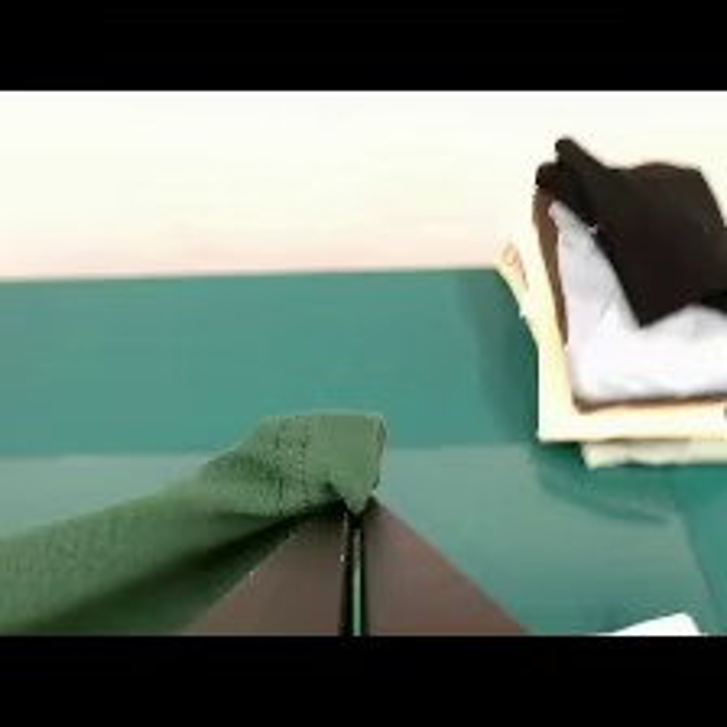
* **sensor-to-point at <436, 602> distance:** 115 millimeters
